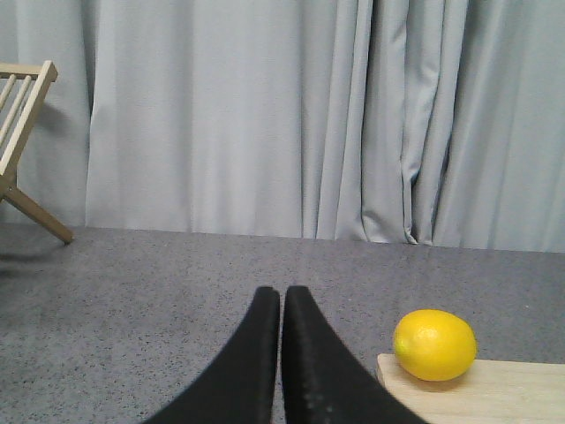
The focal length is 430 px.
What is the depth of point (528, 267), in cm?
72.6
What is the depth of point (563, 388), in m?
0.43
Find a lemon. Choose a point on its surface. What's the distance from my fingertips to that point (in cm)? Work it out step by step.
Where the fingertips would meet: at (281, 318), depth ≈ 11.6 cm
Lemon: at (434, 340), depth ≈ 39.9 cm
Ahead = object depth − fingertip depth = 39.9 − 11.6 = 28.3 cm
Right of the fingertips ≈ 13.8 cm
Down from the fingertips ≈ 10.0 cm
Distance = √(ahead² + right² + down²) = √(28.3² + 13.8² + 10.0²) = 33.0 cm
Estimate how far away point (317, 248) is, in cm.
74.0
